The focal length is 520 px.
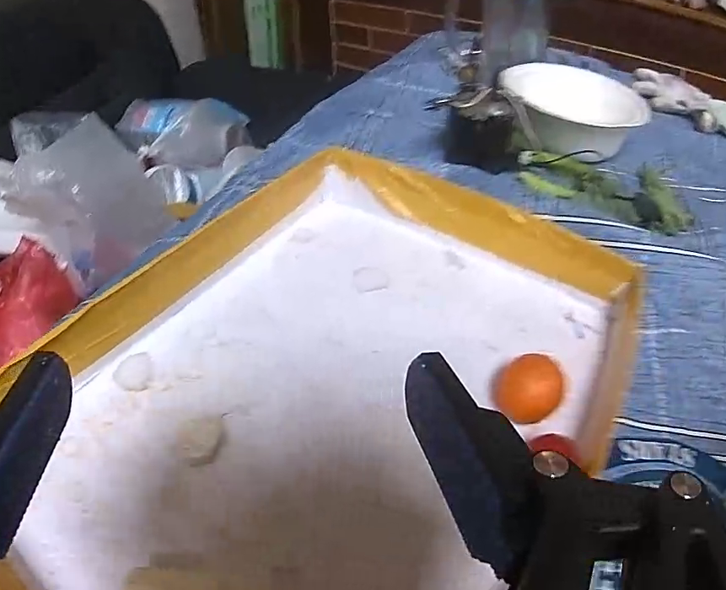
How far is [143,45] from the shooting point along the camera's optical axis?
3.297 feet

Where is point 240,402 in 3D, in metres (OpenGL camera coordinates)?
(-0.058, -0.054, -0.248)

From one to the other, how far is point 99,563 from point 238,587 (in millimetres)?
59

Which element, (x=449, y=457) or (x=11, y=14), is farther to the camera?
(x=11, y=14)

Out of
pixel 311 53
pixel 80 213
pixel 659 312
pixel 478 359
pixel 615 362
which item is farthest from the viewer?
pixel 311 53

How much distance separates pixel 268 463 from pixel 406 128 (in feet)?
1.115

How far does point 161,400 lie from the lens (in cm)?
24.2

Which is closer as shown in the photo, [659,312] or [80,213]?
[659,312]

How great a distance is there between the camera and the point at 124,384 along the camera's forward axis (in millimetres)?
243

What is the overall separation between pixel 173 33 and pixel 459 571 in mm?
1539

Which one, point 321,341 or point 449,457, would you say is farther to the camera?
point 321,341

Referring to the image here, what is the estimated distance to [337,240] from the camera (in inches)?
13.48

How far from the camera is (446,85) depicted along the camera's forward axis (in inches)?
21.43

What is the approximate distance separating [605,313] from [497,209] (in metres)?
0.098

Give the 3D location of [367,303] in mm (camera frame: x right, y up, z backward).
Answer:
(3, -5, -305)

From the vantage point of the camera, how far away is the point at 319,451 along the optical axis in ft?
0.767

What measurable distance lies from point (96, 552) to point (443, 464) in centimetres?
16.8

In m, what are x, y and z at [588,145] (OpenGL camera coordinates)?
(0.205, 0.121, -0.417)

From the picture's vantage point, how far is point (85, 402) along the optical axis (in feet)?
0.760

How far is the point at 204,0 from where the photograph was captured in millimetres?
1174

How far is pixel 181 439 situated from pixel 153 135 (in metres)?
0.731

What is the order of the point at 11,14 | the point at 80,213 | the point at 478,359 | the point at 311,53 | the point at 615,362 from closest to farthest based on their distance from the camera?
the point at 615,362, the point at 478,359, the point at 80,213, the point at 11,14, the point at 311,53

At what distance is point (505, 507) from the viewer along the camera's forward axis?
76mm
